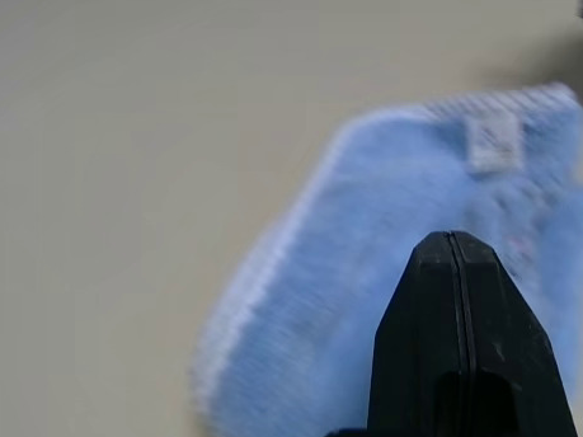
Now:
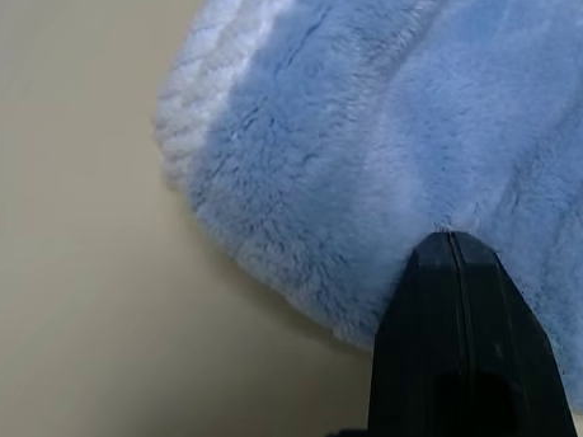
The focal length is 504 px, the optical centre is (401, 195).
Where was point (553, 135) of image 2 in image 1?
hidden
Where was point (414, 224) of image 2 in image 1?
[355, 411]
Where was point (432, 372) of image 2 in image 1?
on the gripper
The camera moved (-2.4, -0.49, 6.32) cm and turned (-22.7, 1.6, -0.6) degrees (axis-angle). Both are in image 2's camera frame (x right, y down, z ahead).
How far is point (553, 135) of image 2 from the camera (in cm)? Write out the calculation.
Same point in image 1: hidden, so can't triangulate
Depth by eye ≈ 13.7 cm
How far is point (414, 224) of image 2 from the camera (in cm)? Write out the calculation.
Same point in image 1: (355, 411)
Lens distortion: small
Corrected for the turn = (355, 411) rotated by (22.7, -1.6, 0.6) degrees = (344, 199)
Disparity in x = 344 − 414 = -70 px
Pixels from centre = 344 − 401 = -57 px
Depth = (focal length × move right − pixels from centre × move ahead) ÷ disparity = (504 × (-2.4) − (-57) × 6.32) ÷ (-70) = (-1209.6 − (-360.24)) ÷ (-70) = -849.36 ÷ (-70) = 12.1 cm
